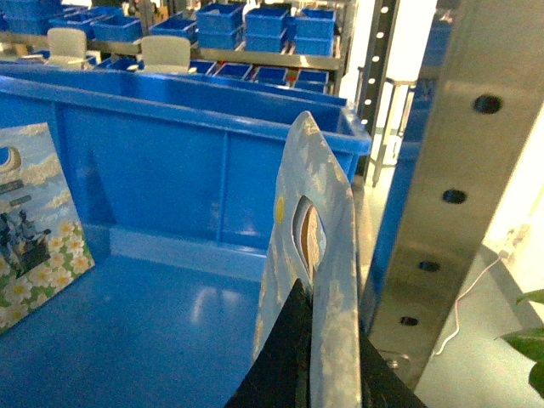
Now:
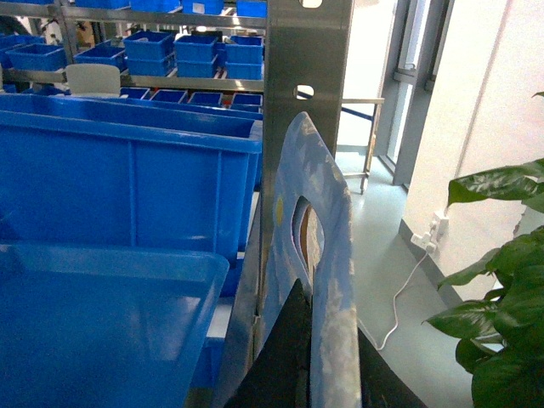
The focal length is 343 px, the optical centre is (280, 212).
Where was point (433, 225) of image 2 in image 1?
[512, 229]
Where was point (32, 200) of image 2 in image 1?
[124, 184]
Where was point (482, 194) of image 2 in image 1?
out of view
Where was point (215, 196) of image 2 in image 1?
hidden
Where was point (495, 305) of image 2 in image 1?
out of view
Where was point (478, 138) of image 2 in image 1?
out of view
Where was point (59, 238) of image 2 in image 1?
[146, 224]
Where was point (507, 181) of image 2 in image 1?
out of view
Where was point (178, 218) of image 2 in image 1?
[268, 215]
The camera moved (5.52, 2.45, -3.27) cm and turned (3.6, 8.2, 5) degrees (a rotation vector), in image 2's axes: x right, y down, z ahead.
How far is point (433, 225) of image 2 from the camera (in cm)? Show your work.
Same point in image 1: (512, 229)
Lens distortion: small
With the camera's turn undone = (512, 229) rotated by (-3.6, -8.2, -5) degrees = (448, 232)
Parallax in x = 448 − 433 = 15 px
Pixels from centre = 448 − 280 = 168 px
Depth = (focal length × move right − pixels from centre × move ahead) / parallax = (343 × 5.52 − 168 × (-3.27)) / 15 = (1893.36 − (-549.36)) / 15 = 2442.72 / 15 = 162.8 cm
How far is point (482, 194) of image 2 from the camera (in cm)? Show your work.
Same point in image 1: out of view, so can't triangulate
Estimated depth ≈ 83.3 cm
